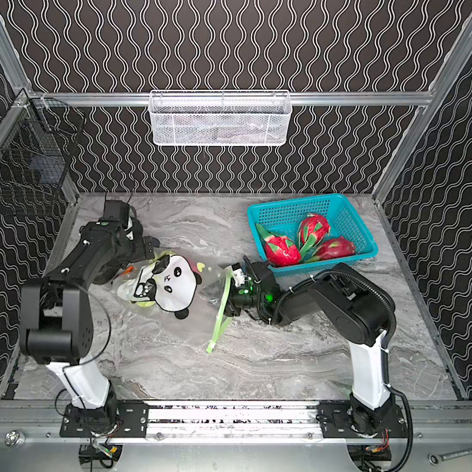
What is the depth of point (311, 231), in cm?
102.5
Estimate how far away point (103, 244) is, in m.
0.63
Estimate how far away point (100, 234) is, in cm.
65.5
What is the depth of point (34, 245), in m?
1.02
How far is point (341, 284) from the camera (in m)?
0.62
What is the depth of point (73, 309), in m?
0.48
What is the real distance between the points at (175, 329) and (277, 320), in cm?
28.9
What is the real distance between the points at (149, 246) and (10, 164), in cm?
45.3
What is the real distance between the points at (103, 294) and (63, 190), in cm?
48.8
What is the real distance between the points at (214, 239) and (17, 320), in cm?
64.6
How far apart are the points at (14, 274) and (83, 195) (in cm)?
43.9
